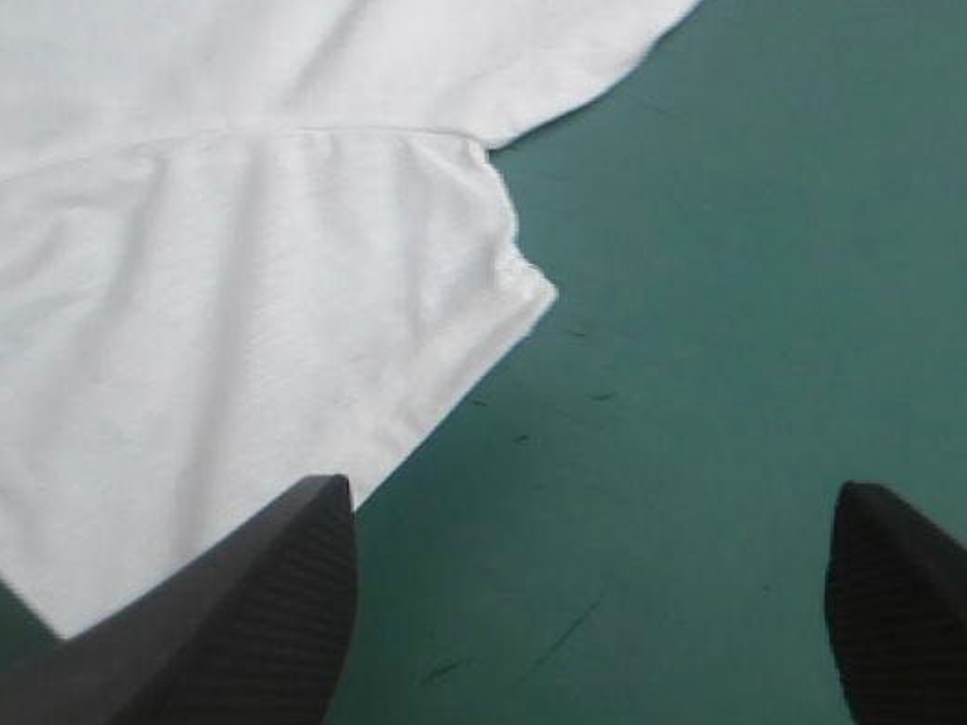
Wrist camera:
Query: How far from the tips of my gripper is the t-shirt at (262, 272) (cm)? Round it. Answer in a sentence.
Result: The distance separating the t-shirt at (262, 272) from the fingertips is 20cm.
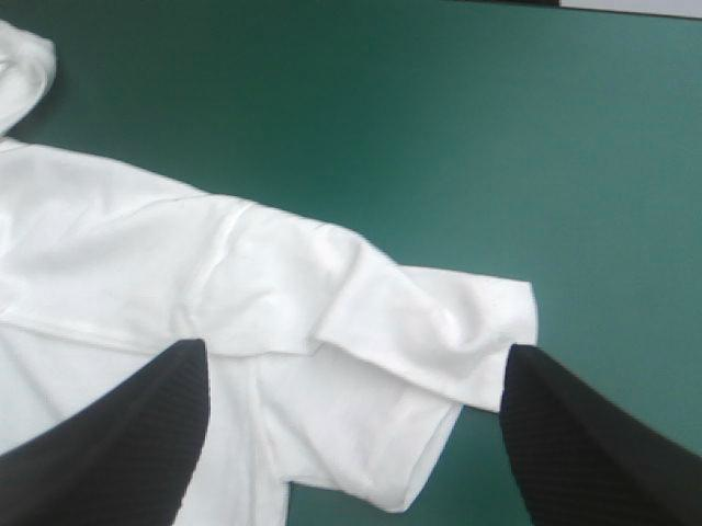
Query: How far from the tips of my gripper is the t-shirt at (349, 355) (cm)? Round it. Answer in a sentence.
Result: The distance separating the t-shirt at (349, 355) from the fingertips is 15cm.
